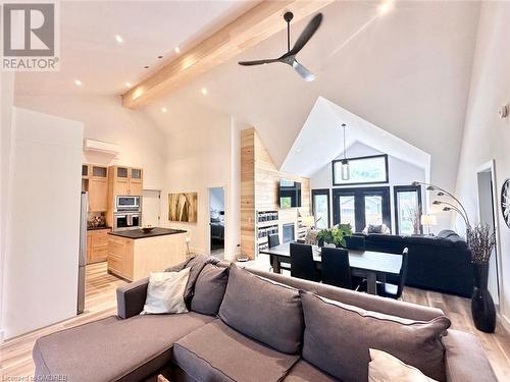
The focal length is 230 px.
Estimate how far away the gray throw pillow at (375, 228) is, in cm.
562.1
